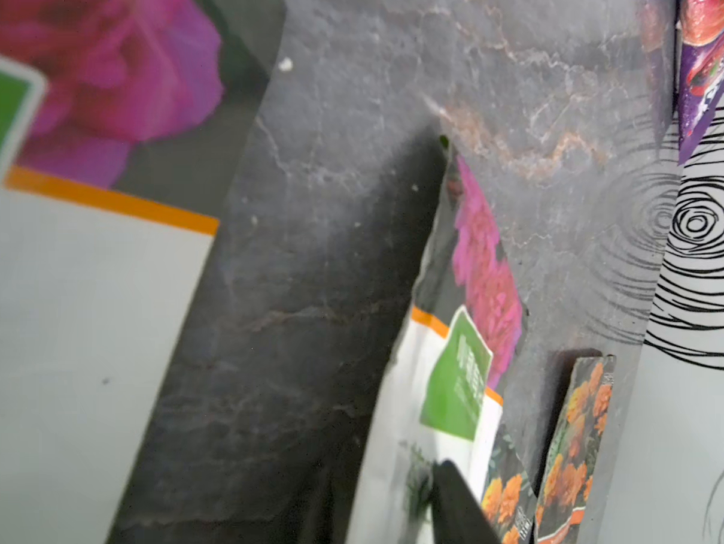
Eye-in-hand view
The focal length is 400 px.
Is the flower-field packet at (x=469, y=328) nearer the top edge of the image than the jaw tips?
Yes.
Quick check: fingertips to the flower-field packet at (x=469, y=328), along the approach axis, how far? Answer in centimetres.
2.0 cm.
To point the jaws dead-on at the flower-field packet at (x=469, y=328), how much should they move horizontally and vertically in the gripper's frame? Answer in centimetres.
Right: 2.3 cm / up: 2.3 cm.
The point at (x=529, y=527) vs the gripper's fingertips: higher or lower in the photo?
Lower.
